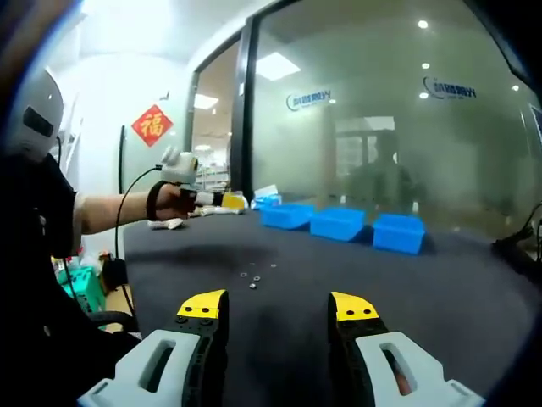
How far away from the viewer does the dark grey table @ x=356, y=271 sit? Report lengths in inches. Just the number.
10.0
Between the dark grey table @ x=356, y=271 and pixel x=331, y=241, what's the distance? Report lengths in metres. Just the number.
0.154
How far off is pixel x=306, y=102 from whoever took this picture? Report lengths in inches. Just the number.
28.3
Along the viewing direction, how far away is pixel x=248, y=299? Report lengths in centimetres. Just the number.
19.4
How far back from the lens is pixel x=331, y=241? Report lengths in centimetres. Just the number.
40.7
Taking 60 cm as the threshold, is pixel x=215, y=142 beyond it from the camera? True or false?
true
